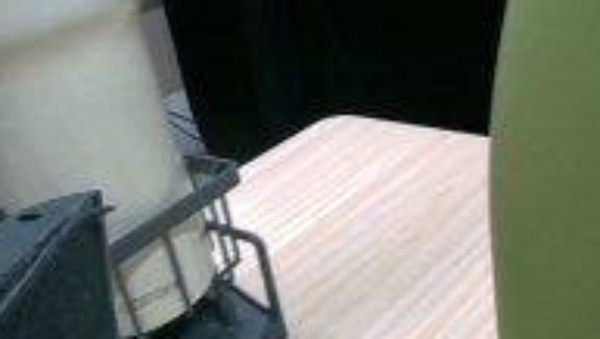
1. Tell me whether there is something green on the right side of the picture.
Yes, there is a green surface along the right side.
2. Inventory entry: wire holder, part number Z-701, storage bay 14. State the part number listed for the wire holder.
The part number listed for the wire holder is Z-701.
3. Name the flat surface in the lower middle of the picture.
A light wood-grain tabletop
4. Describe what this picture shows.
A cream-coloured container sits in a dark grey wire rack beside a light wood-grain tabletop, with a green surface on the right and a black area behind.
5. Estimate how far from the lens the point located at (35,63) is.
around 10.0 inches
